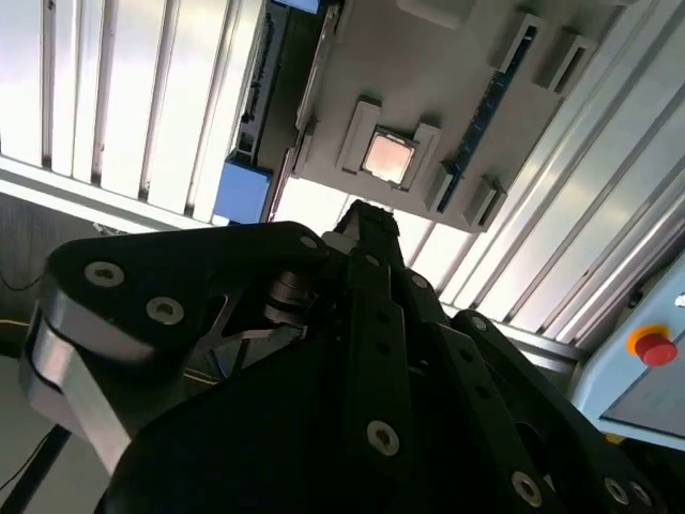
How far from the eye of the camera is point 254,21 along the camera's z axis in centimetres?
29.2

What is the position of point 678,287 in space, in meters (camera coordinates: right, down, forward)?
(0.284, 0.027, 0.353)

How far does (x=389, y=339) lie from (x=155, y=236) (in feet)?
0.176

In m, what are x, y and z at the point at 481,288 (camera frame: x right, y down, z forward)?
(0.134, 0.032, 0.405)

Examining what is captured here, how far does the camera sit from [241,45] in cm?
30.0

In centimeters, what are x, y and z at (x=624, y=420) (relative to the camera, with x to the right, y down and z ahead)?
(30.2, 17.6, 44.6)

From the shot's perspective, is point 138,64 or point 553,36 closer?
point 553,36

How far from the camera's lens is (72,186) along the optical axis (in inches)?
14.17

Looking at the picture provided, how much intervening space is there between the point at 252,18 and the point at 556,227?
295 mm

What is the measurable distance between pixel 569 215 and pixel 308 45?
295mm

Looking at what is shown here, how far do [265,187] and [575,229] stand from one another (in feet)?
0.987

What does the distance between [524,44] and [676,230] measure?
23.1 cm

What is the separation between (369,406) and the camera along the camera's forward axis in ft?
0.227

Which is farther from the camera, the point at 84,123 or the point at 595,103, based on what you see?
the point at 84,123

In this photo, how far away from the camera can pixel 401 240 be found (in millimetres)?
380

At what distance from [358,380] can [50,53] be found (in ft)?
1.187

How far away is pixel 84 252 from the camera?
7.6 centimetres

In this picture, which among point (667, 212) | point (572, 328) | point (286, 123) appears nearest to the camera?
point (286, 123)

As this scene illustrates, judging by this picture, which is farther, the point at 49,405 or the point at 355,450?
the point at 49,405

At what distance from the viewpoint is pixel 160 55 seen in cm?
30.7

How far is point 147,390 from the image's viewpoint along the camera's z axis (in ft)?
0.229

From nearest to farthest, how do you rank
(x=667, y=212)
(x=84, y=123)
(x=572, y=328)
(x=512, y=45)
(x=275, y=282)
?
(x=275, y=282) < (x=512, y=45) < (x=84, y=123) < (x=667, y=212) < (x=572, y=328)

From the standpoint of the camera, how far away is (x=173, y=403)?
7.0 cm
